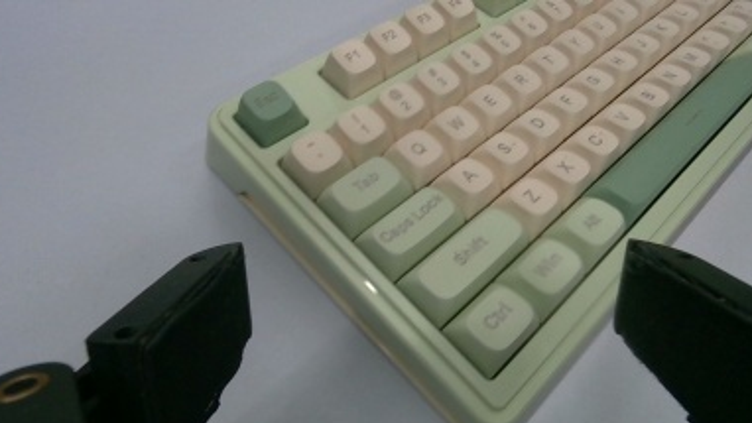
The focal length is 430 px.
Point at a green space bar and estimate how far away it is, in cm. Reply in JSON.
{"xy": [638, 178], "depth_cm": 14.4}
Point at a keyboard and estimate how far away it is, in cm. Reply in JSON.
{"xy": [510, 132], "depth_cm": 15.1}
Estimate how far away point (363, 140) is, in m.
0.141
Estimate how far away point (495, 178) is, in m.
0.140
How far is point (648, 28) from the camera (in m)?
0.191
